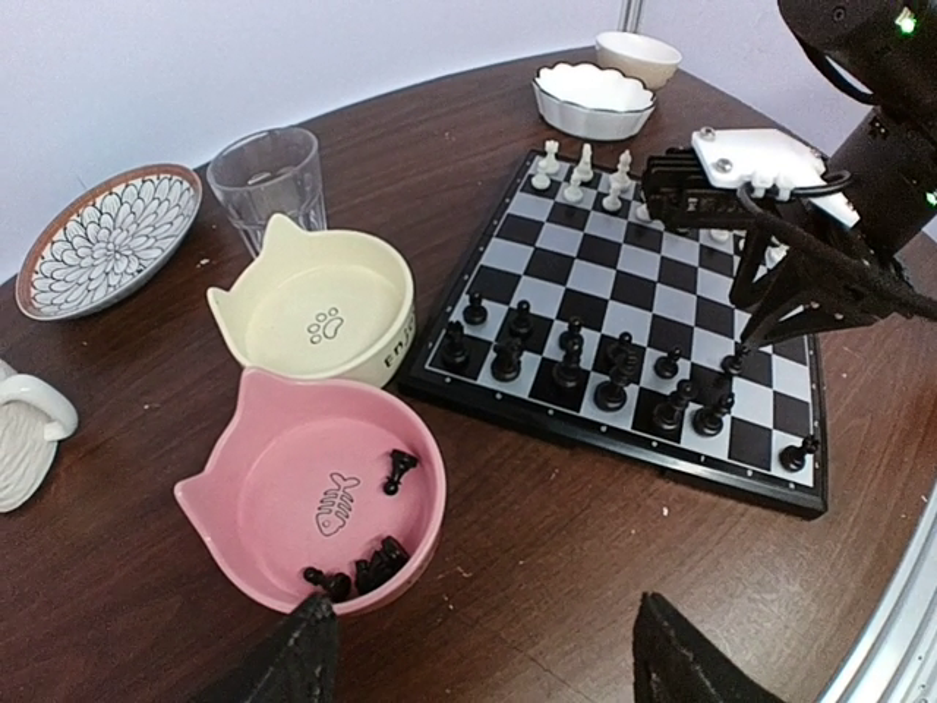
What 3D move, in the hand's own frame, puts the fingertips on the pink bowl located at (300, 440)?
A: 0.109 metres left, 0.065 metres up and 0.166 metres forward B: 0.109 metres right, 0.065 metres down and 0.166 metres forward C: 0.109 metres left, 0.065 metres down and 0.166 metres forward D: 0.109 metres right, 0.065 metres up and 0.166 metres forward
C
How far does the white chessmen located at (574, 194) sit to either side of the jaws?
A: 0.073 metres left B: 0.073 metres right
B
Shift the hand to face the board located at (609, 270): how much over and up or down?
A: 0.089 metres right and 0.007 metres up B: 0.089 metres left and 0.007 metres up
A
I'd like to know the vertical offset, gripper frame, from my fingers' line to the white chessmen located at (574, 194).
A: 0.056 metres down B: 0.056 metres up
B
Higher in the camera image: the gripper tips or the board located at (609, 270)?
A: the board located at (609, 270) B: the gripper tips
A
